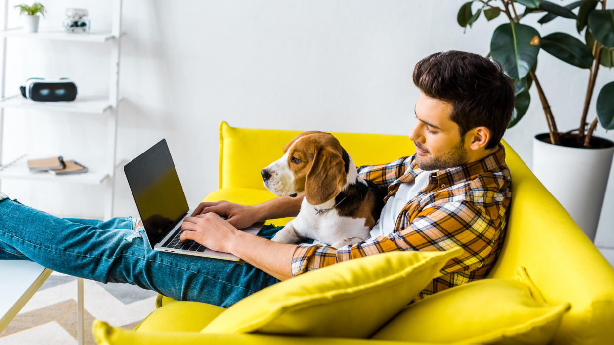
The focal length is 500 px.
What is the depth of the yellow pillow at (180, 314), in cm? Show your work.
Opposite edges: (136, 330), (224, 309)
True size: about 23.3 cm
Size in pixels = sqrt((224 - 136)^2 + (330 - 309)^2) = 90 px
Distance = focal length * true size / size in pixels = 500 * 23.3 / 90 = 129.4 cm
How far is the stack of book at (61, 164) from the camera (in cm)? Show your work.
Opposite edges: (27, 167), (87, 167)
True size: about 33.2 cm
Size in pixels = 87 - 27 = 60 px
Distance = focal length * true size / size in pixels = 500 * 33.2 / 60 = 276.7 cm
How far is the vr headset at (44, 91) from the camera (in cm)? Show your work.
Opposite edges: (19, 89), (77, 89)
True size: about 31.2 cm
Size in pixels = 77 - 19 = 58 px
Distance = focal length * true size / size in pixels = 500 * 31.2 / 58 = 269.0 cm
